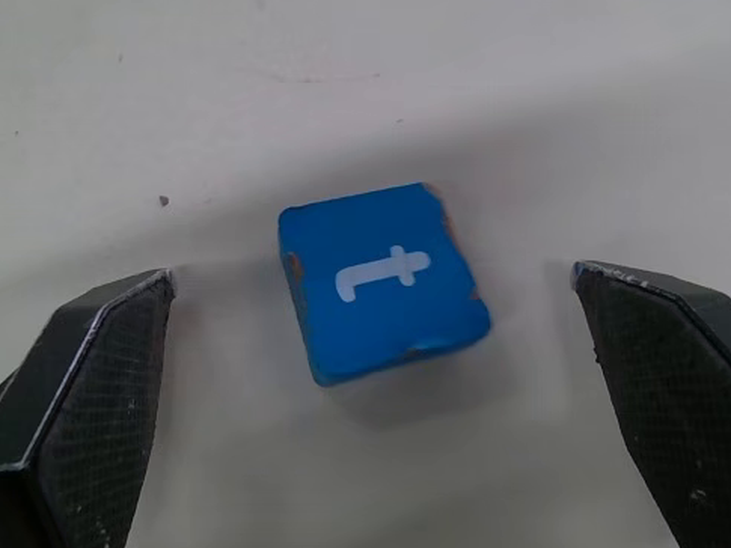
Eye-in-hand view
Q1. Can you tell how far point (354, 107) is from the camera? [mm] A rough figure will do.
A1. The depth is 128 millimetres.

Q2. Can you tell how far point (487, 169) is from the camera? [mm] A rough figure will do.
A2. The depth is 127 millimetres.

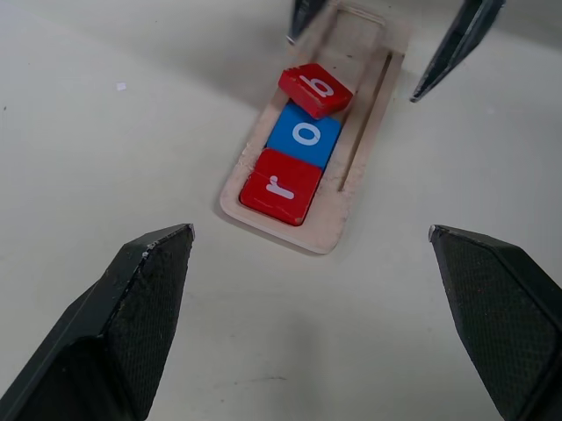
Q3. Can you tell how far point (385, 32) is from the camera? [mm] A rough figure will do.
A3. The depth is 223 millimetres.

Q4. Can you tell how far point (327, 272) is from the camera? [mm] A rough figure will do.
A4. The depth is 159 millimetres.

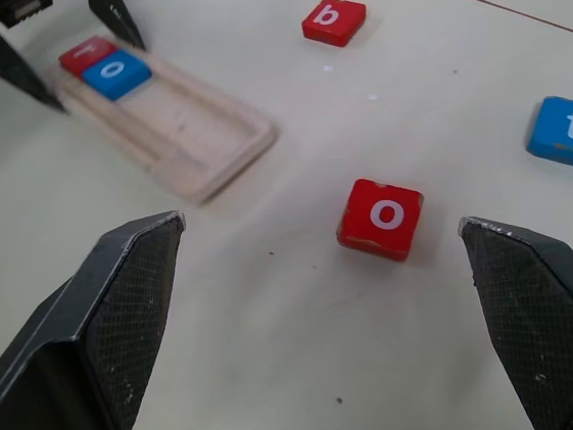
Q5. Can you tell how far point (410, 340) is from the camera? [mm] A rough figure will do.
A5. The depth is 150 millimetres.

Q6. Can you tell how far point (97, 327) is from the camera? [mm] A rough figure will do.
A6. The depth is 61 millimetres.

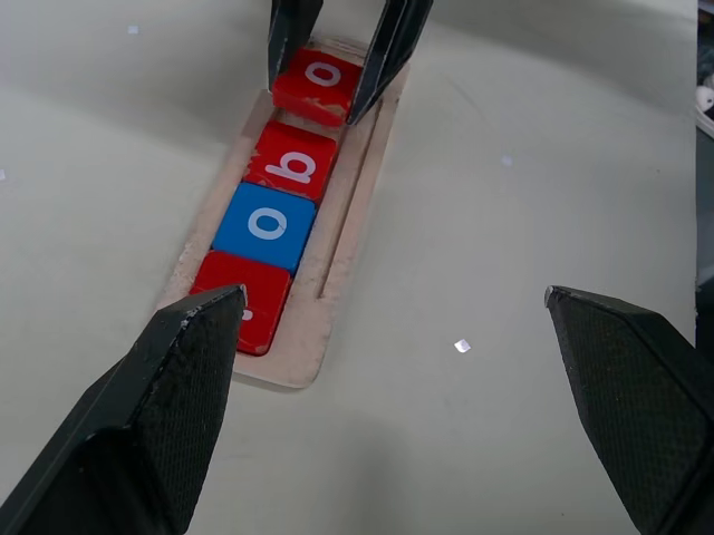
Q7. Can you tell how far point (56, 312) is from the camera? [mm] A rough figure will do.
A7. The depth is 150 millimetres.

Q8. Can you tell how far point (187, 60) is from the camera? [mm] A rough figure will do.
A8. The depth is 205 millimetres.

